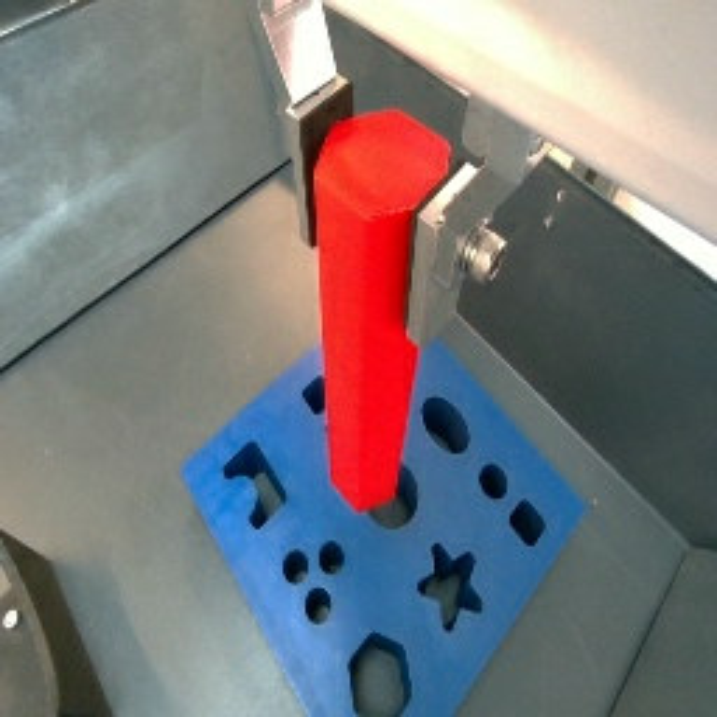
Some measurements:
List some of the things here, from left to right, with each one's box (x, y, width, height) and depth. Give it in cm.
1. black plastic part: [0, 532, 112, 185], 28.1 cm
2. blue shape sorting board: [185, 344, 398, 373], 33.8 cm

